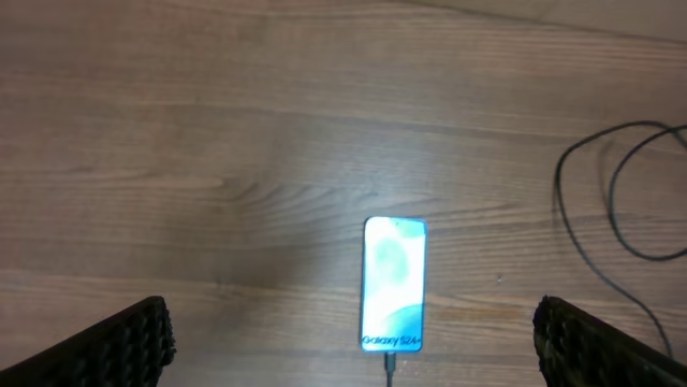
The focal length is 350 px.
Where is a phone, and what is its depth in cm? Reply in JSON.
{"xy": [394, 252], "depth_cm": 42.2}
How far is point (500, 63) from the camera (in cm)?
47.0
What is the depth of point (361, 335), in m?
0.413
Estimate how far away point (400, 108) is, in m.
0.447
